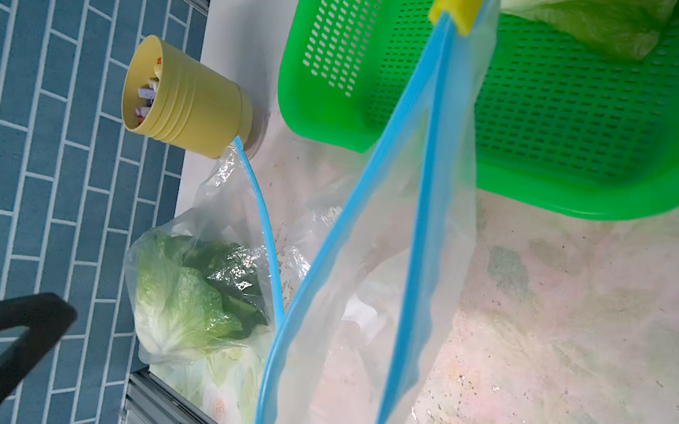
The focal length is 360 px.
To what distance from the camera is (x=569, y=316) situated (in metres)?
0.272

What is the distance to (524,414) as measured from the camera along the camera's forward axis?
276mm

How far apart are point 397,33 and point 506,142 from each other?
0.620ft

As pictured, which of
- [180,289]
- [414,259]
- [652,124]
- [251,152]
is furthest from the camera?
[251,152]

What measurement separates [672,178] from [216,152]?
516 mm

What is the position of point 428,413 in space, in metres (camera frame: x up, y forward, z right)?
(-0.181, 0.327, 0.086)

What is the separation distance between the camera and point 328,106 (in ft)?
1.396

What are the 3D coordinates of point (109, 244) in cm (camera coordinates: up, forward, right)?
(-6.2, 70.6, -43.1)

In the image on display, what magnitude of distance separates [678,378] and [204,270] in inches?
18.15

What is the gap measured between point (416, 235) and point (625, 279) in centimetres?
25.8

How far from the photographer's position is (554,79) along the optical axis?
316 millimetres

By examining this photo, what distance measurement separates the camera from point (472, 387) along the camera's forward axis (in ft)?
1.007

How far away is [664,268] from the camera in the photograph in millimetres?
243

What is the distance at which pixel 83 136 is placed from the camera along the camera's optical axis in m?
0.673

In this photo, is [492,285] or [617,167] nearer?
[617,167]

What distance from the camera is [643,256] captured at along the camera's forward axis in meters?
0.252

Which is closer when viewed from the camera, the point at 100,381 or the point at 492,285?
the point at 492,285

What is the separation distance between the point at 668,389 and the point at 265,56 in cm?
62.3

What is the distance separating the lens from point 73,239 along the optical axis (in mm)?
663

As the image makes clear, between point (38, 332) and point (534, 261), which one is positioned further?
point (534, 261)

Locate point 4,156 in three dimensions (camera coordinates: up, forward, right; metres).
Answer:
(0.075, 0.598, -0.511)

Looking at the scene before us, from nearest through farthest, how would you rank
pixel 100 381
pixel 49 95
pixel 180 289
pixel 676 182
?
pixel 676 182 < pixel 180 289 < pixel 49 95 < pixel 100 381

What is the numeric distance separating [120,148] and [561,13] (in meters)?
0.722
